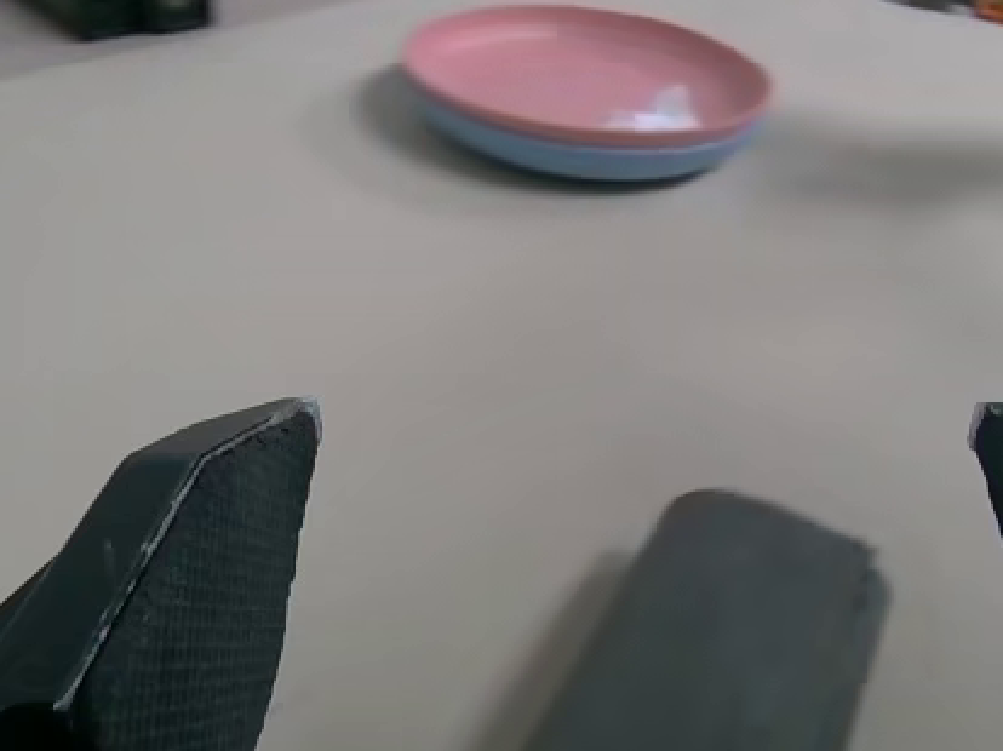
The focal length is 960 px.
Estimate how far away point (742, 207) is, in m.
0.44
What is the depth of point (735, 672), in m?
0.21
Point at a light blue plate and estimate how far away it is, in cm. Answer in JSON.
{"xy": [553, 158], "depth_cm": 42.1}
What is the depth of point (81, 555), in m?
0.07
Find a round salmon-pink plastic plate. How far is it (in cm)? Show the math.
Pixel: (672, 90)
Edge pixels: (405, 50), (767, 102)
Apparent size = sqrt((767 - 405)^2 + (102 - 50)^2) = 366 px
True size ≈ 19.2 cm
Depth = focal length * true size / apparent size = 960 * 19.2 / 366 = 50.4 cm
